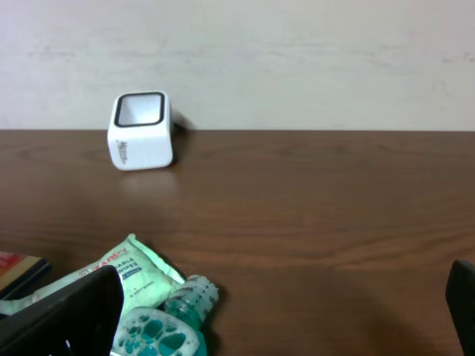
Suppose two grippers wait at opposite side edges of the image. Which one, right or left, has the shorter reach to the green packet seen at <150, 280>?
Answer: Left
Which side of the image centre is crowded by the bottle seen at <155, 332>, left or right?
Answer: Left
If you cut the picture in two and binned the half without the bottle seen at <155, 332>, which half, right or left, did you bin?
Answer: Right
